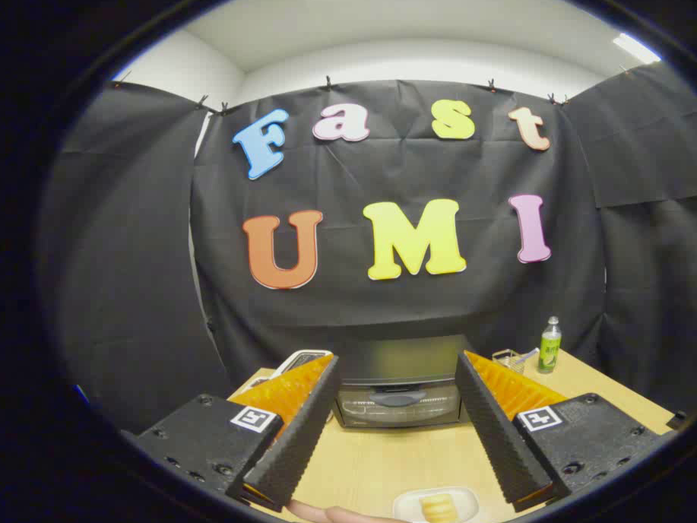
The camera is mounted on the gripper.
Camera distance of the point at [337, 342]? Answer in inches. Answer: That's 32.1 inches.
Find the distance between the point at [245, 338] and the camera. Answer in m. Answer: I'd say 0.878 metres.
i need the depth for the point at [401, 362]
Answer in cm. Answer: The camera is 48.0 centimetres from the point at [401, 362].
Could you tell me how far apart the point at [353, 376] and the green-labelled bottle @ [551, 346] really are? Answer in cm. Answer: The distance is about 54.2 centimetres.
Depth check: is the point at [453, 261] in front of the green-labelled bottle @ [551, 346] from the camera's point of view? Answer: No
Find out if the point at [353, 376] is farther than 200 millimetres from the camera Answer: Yes
